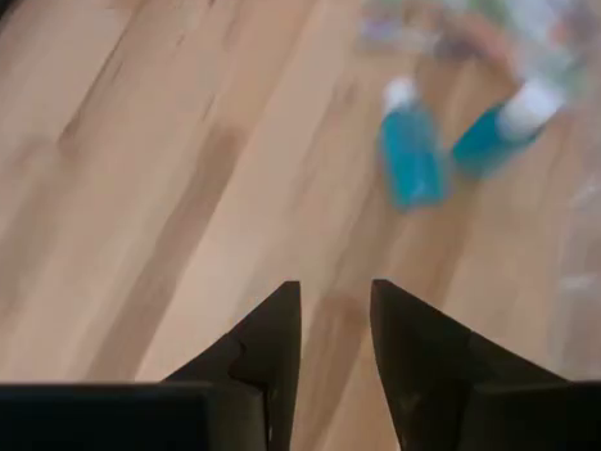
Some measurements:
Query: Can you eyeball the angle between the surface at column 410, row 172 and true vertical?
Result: 71°
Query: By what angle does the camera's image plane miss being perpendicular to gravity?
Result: 12°
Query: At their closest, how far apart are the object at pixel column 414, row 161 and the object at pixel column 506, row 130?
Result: 0.4 inches
